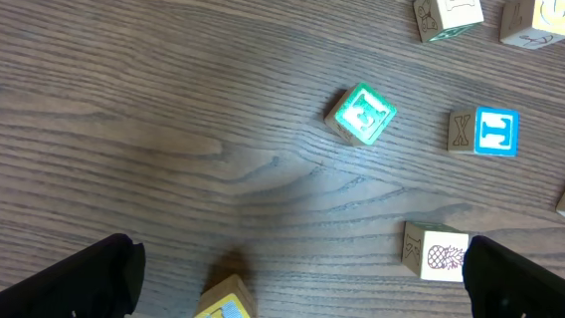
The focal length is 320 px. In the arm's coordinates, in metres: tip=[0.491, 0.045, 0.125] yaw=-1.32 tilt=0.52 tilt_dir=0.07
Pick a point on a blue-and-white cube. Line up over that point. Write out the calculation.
Blue-and-white cube: at (495, 131)
Spot straight below the gripper: (270, 199)
Error right in the image ≈ 0.144 m
Error up in the image ≈ 0.048 m
Image right, in the arm's axes = (cos(yaw), sin(yaw)) = (cos(-1.32), sin(-1.32)) = (0.248, -0.969)
Image up, in the arm's axes = (-sin(yaw), cos(yaw)) = (0.969, 0.248)
Move = error right × image right + error up × image up = 0.144 × (0.248, -0.969) + 0.048 × (0.969, 0.248) = (0.082, -0.128) m
Goal = tip + move = (0.491, 0.045) + (0.082, -0.128) = (0.573, -0.083) m
Distance to move = √(0.082² + (-0.128)²) = 0.152 m
Lined up before moving (within 0.02 m)? 0.152 ≥ 0.02, so no
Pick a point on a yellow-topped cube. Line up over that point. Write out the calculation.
Yellow-topped cube: at (226, 301)
Spot straight below the gripper: (270, 199)
Error right in the image ≈ -0.027 m
Error up in the image ≈ -0.055 m
Image right, in the arm's axes = (cos(yaw), sin(yaw)) = (cos(-1.32), sin(-1.32)) = (0.248, -0.969)
Image up, in the arm's axes = (-sin(yaw), cos(yaw)) = (0.969, 0.248)
Move = error right × image right + error up × image up = -0.027 × (0.248, -0.969) + (-0.055) × (0.969, 0.248) = (-0.060, 0.013) m
Goal = tip + move = (0.491, 0.045) + (-0.060, 0.013) = (0.431, 0.058) m
Distance to move = √((-0.060)² + 0.013²) = 0.061 m
Lined up before moving (within 0.02 m)? 0.061 ≥ 0.02, so no
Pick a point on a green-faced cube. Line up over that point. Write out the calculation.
Green-faced cube: at (362, 115)
Spot straight below the gripper: (270, 199)
Error right in the image ≈ 0.054 m
Error up in the image ≈ 0.055 m
Image right, in the arm's axes = (cos(yaw), sin(yaw)) = (cos(-1.32), sin(-1.32)) = (0.248, -0.969)
Image up, in the arm's axes = (-sin(yaw), cos(yaw)) = (0.969, 0.248)
Move = error right × image right + error up × image up = 0.054 × (0.248, -0.969) + 0.055 × (0.969, 0.248) = (0.067, -0.039) m
Goal = tip + move = (0.491, 0.045) + (0.067, -0.039) = (0.558, 0.006) m
Distance to move = √(0.067² + (-0.039)²) = 0.078 m
Lined up before moving (within 0.02 m)? 0.078 ≥ 0.02, so no
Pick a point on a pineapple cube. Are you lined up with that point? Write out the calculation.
Pineapple cube: at (439, 254)
Spot straight below the gripper: (270, 199)
Error right in the image ≈ 0.106 m
Error up in the image ≈ -0.031 m
Image right, in the arm's axes = (cos(yaw), sin(yaw)) = (cos(-1.32), sin(-1.32)) = (0.248, -0.969)
Image up, in the arm's axes = (-sin(yaw), cos(yaw)) = (0.969, 0.248)
Move = error right × image right + error up × image up = 0.106 × (0.248, -0.969) + (-0.031) × (0.969, 0.248) = (-0.004, -0.110) m
Goal = tip + move = (0.491, 0.045) + (-0.004, -0.110) = (0.487, -0.065) m
Distance to move = √((-0.004)² + (-0.110)²) = 0.110 m
Lined up (within 0.02 m)? 0.110 ≥ 0.02, so no
